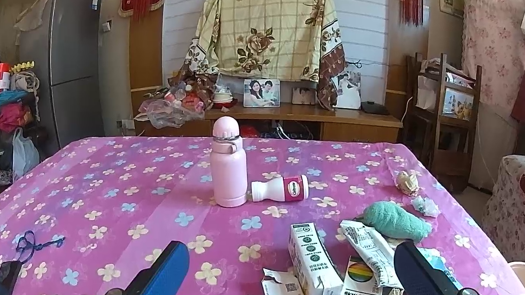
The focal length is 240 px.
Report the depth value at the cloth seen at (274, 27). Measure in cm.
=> 140.3 cm
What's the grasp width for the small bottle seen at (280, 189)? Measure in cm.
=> 4.7 cm
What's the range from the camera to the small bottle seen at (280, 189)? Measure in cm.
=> 46.0 cm
